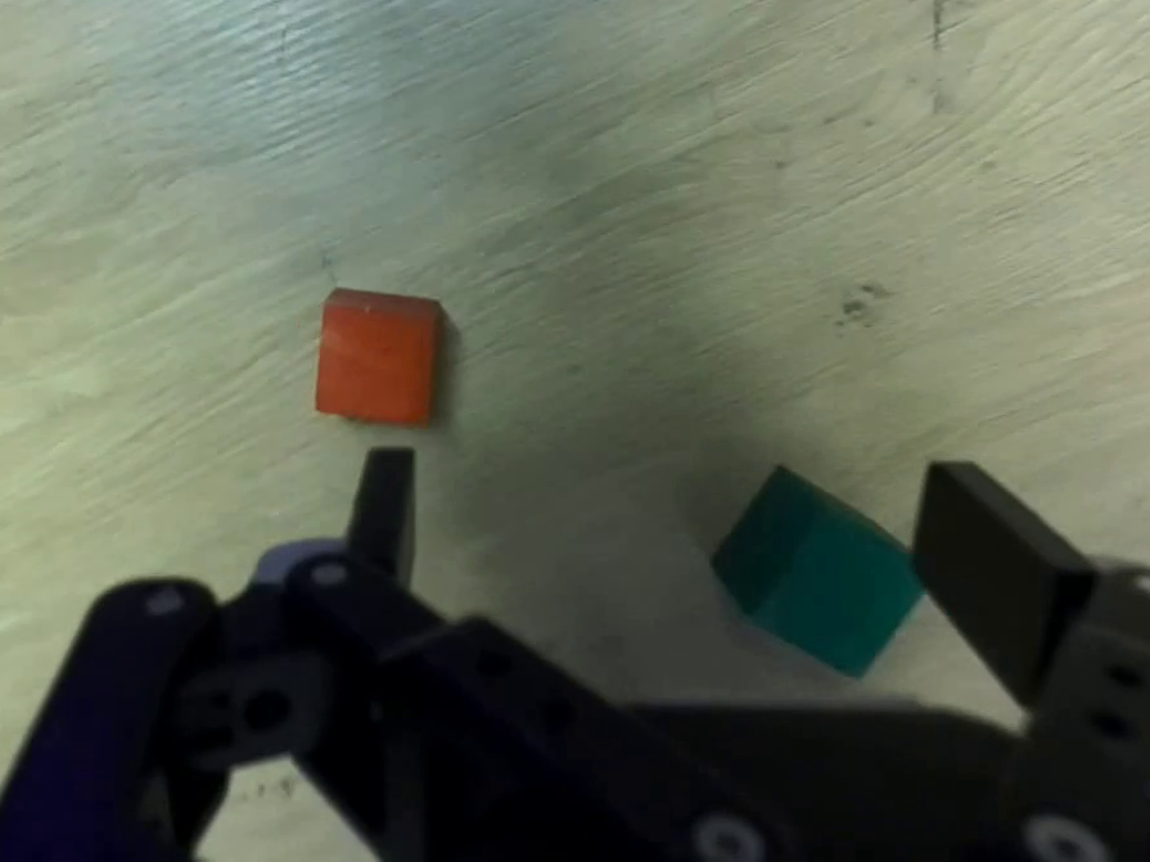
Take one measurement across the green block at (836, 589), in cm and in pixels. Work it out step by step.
Actual span ≈ 6.8 cm
Endpoints: (739, 519), (895, 632)
Apparent span = √((895 - 739)² + (632 - 519)²) = 193 px
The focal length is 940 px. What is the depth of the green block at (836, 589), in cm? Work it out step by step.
Depth = focal length · actual span / apparent span = 940 · 6.8 / 193 = 33.1 cm
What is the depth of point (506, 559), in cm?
37.9
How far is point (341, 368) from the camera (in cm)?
32.3
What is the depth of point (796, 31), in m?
0.339
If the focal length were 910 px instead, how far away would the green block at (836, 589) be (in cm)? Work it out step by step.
Depth = focal length · actual span / apparent span = 910 · 6.8 / 193 = 32.1 cm
